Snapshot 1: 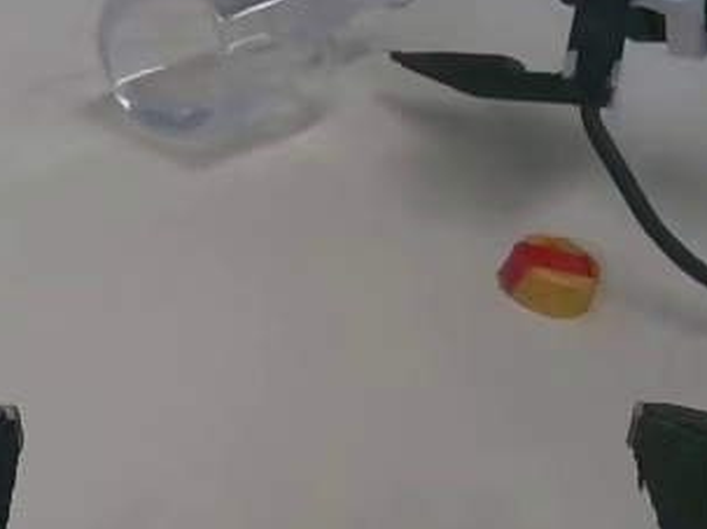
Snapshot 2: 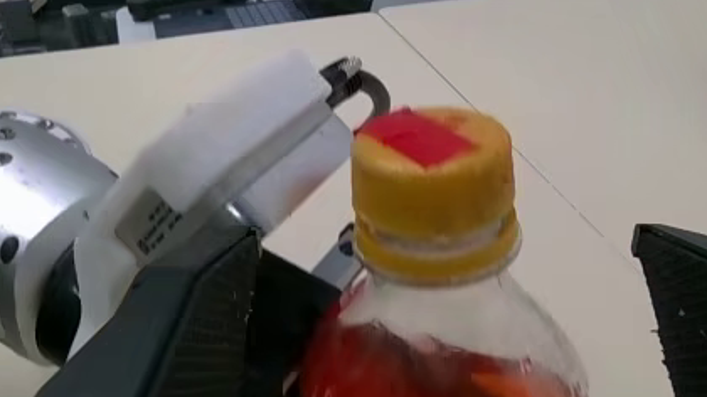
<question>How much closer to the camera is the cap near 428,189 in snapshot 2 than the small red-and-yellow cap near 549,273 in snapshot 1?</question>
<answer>18.7 centimetres</answer>
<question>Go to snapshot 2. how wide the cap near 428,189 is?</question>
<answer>2.6 centimetres</answer>
